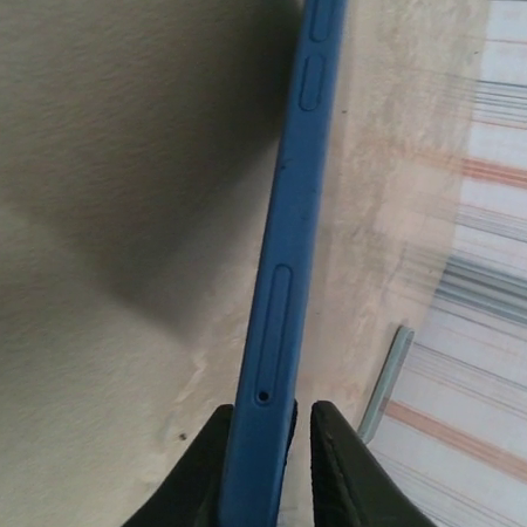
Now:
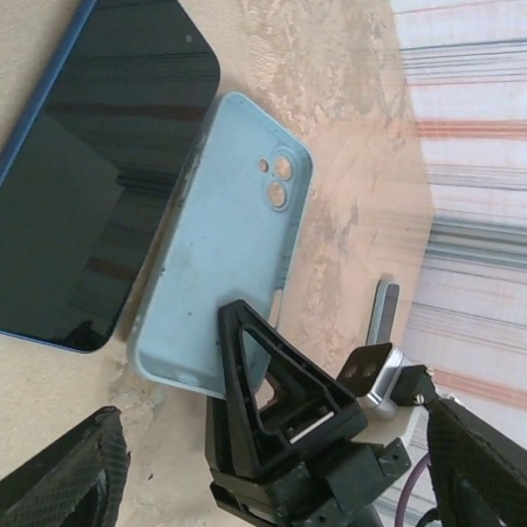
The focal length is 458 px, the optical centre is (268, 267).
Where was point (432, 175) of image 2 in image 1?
[463, 215]
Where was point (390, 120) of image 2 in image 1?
[451, 156]
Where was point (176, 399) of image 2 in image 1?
hidden
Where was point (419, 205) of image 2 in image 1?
[445, 244]
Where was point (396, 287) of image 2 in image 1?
[412, 334]
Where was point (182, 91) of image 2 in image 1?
hidden
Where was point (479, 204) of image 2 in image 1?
[502, 253]
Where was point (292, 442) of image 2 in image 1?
out of view
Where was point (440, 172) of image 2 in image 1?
[473, 215]
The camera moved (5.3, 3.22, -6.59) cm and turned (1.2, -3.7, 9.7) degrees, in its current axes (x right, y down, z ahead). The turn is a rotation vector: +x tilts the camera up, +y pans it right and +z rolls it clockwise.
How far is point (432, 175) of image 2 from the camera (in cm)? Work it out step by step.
In image 1: (463, 215)
Lens distortion: small
Without the rotation = (463, 215) rotated by (-1.2, 3.7, -9.7) degrees = (487, 188)
Parallax in x = 487 - 432 = 55 px
Pixels from centre = 487 - 268 = 219 px
Depth = (focal length * move right - pixels from centre * move ahead) / parallax = (458 * 5.3 - 219 * (-6.59)) / 55 = (2427.4 - (-1443.21)) / 55 = 3870.61 / 55 = 70.4 cm
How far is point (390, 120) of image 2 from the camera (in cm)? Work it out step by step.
In image 1: (451, 156)
Lens distortion: small
Without the rotation = (451, 156) rotated by (-1.2, 3.7, -9.7) degrees = (464, 131)
Parallax in x = 464 - 390 = 74 px
Pixels from centre = 464 - 268 = 196 px
Depth = (focal length * move right - pixels from centre * move ahead) / parallax = (458 * 5.3 - 196 * (-6.59)) / 74 = (2427.4 - (-1291.64)) / 74 = 3719.04 / 74 = 50.3 cm
